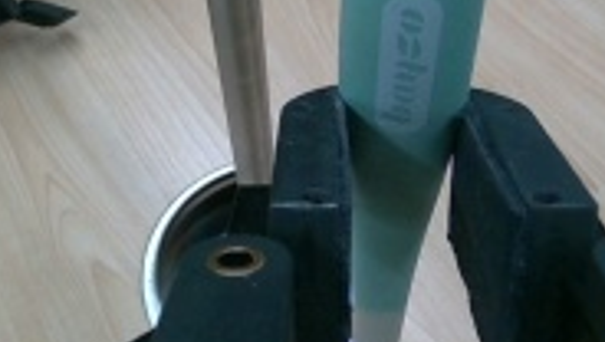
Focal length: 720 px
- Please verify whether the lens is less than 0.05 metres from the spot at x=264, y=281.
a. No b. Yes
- a. No
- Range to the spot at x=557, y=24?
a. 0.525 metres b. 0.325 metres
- a. 0.525 metres
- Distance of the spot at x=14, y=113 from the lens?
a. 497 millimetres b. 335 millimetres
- a. 497 millimetres
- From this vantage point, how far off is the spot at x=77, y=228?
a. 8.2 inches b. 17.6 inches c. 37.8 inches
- b. 17.6 inches
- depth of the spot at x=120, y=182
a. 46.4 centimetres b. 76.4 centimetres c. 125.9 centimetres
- a. 46.4 centimetres
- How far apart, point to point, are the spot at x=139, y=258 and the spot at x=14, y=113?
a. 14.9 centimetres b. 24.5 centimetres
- a. 14.9 centimetres
